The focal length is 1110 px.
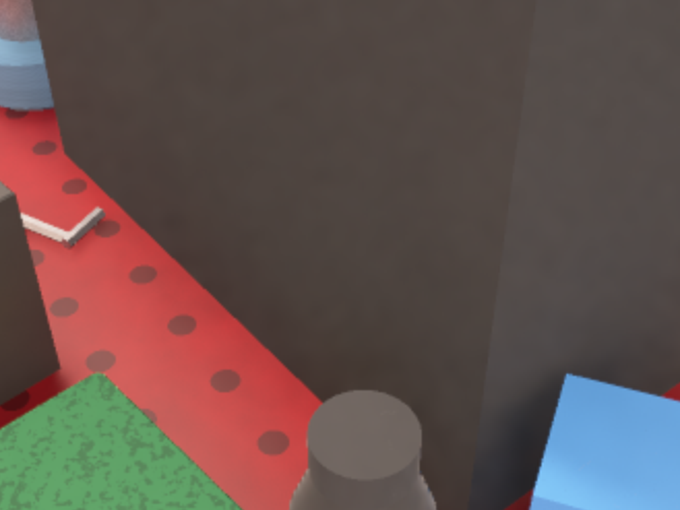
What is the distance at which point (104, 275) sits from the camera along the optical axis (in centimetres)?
50.6

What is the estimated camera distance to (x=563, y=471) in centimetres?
33.9

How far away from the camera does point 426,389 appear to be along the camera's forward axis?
0.376 m

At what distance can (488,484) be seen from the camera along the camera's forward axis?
1.277 feet

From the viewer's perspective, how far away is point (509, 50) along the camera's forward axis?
271mm

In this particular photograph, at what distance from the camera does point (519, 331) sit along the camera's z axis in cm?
34.1

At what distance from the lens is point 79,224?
52.5 centimetres

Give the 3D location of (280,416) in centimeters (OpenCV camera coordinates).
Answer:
(-2.4, 6.5, 44.5)

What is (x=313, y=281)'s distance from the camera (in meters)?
0.409

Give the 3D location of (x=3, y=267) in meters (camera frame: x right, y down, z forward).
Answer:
(-0.126, 0.005, 0.413)

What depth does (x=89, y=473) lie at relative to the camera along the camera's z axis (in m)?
0.376
